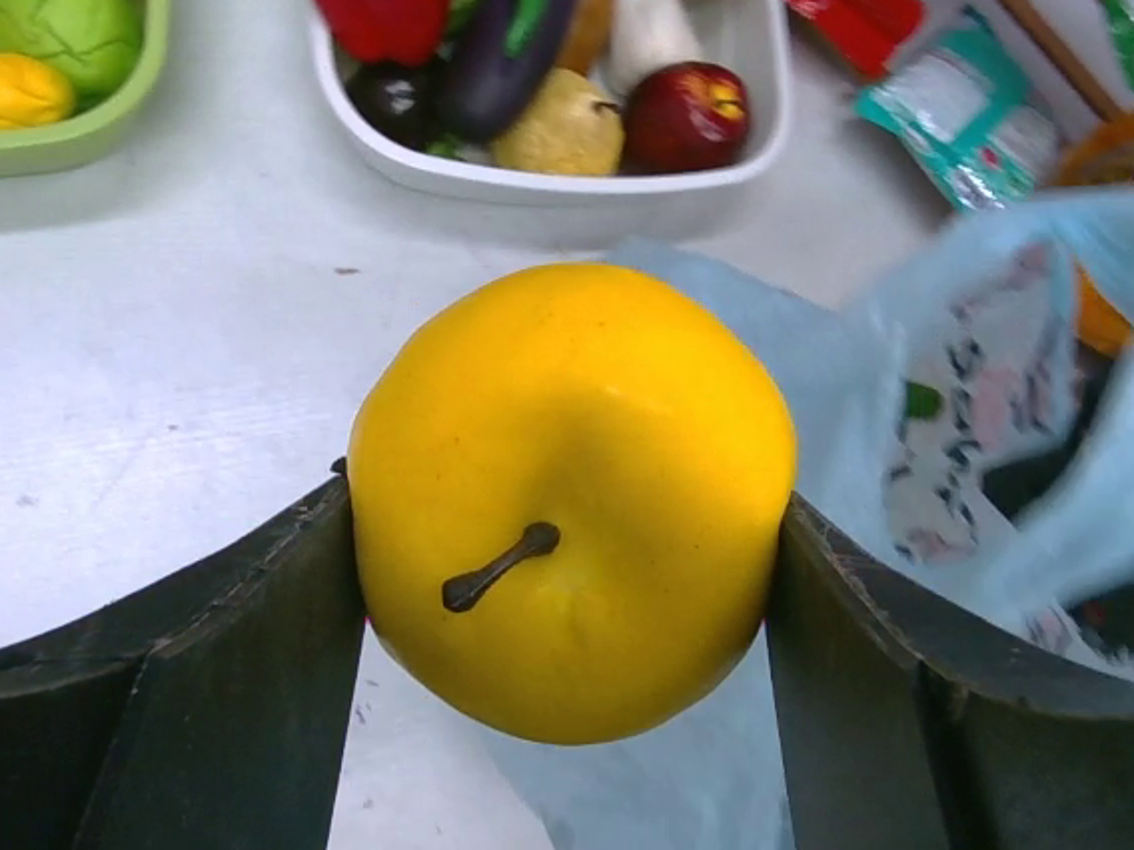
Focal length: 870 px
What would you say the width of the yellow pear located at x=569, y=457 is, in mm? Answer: I'd put it at 65mm.
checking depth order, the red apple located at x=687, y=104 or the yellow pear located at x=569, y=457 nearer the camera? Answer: The yellow pear, I think.
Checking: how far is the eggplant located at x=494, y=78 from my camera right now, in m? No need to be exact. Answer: 0.43m, roughly.
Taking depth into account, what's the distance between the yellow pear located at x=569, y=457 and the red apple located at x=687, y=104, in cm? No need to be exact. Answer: 41cm
